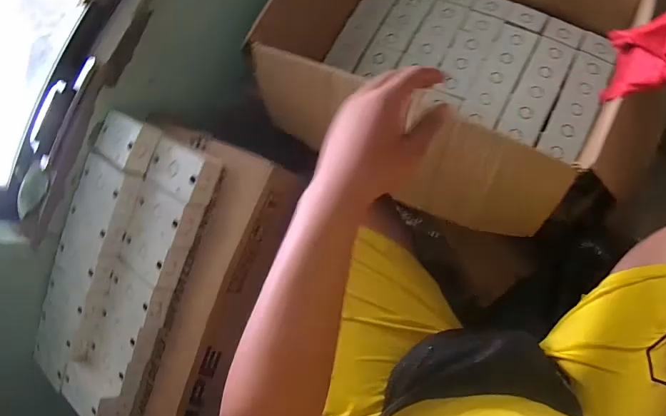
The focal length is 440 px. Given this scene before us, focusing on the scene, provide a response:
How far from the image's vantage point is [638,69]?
1.252 feet

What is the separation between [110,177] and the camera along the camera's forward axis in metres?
0.574

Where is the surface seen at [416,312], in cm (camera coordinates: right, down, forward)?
(9.9, 12.4, 50.6)

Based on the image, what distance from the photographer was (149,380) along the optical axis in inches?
23.16

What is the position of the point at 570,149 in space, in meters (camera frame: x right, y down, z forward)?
(0.340, -0.097, 0.574)

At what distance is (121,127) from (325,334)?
0.428m

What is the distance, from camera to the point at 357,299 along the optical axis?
0.506m

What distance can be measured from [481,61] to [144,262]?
590mm

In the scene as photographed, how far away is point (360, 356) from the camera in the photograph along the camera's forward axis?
1.587 feet

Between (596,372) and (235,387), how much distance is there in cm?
34.9

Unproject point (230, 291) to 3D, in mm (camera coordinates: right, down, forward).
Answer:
(-139, 105, 571)

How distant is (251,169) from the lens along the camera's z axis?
1.869ft

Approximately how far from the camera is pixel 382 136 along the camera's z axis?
373 mm

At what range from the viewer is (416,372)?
0.439m

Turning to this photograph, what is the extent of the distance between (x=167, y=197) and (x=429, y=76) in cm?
38.6

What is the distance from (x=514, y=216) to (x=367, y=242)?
0.179 meters

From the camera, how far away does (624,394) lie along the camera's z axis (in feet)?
1.047
